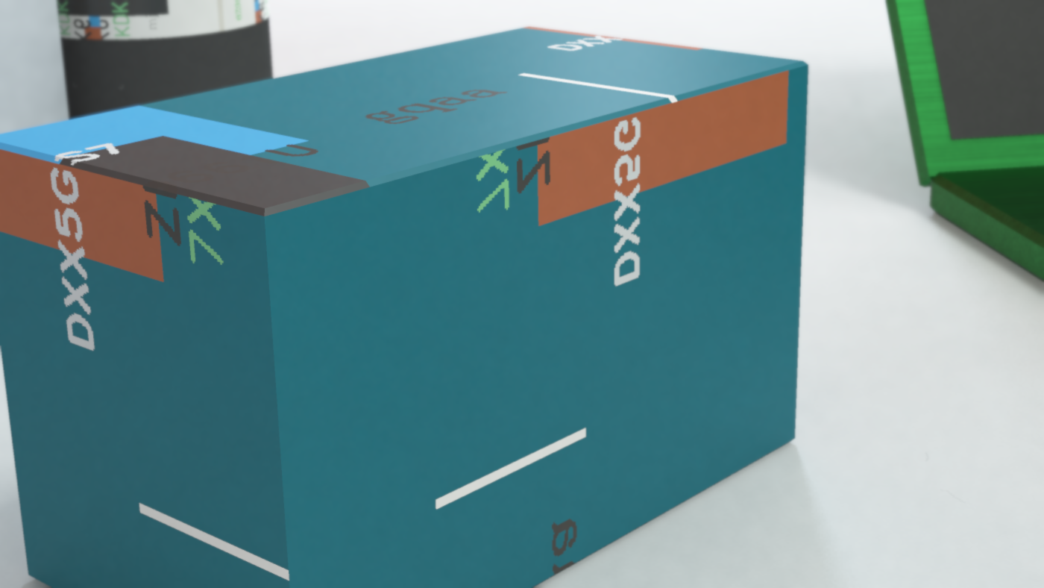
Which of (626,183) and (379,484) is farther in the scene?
(626,183)

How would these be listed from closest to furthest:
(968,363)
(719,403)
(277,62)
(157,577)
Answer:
(157,577) < (719,403) < (968,363) < (277,62)

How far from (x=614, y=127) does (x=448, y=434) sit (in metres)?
0.06

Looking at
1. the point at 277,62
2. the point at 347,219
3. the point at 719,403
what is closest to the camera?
the point at 347,219

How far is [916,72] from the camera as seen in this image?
506 millimetres

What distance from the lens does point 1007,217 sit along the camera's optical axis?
452 mm

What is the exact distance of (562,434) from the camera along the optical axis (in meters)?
0.28

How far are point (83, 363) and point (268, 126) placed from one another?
0.156 feet

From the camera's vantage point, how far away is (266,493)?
0.775ft

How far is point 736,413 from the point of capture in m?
0.32

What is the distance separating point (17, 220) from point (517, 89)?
0.288 ft

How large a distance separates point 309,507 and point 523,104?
0.08m

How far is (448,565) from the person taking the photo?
26.4cm

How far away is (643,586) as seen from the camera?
0.28m

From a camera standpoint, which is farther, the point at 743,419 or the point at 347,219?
the point at 743,419

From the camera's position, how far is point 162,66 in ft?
1.92

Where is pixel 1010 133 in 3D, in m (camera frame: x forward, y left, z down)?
(0.504, -0.147, -0.048)

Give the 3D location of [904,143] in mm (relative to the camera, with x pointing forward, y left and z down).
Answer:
(584, -133, -52)

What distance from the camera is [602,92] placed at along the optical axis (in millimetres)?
290

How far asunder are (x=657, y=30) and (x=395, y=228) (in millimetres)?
595

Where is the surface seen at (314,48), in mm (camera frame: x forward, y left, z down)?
(786, 97, -115)

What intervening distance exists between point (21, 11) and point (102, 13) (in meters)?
0.04
